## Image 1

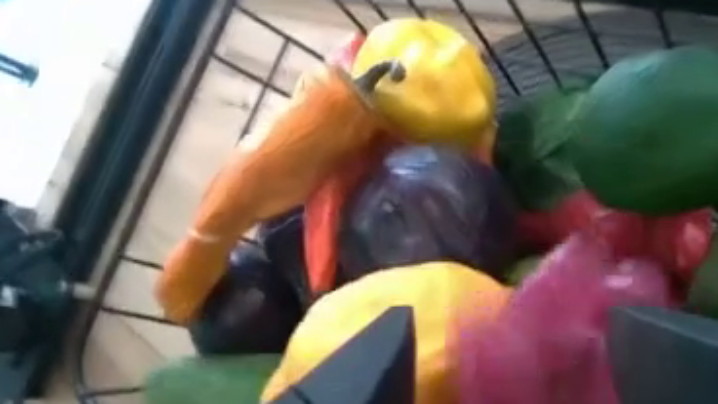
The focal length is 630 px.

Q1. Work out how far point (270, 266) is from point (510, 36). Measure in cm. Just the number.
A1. 18.3

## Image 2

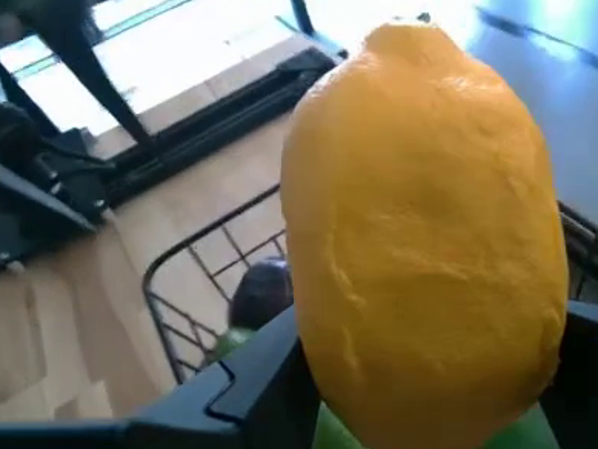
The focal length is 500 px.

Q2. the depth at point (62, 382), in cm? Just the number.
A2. 46.0

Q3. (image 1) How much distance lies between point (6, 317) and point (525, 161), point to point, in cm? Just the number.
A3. 49.5

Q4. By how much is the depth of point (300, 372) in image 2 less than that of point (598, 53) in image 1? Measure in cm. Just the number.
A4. 21.8

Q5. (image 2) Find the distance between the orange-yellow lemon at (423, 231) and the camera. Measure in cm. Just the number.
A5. 7.5

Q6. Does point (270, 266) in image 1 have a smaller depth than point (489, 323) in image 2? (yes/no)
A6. No

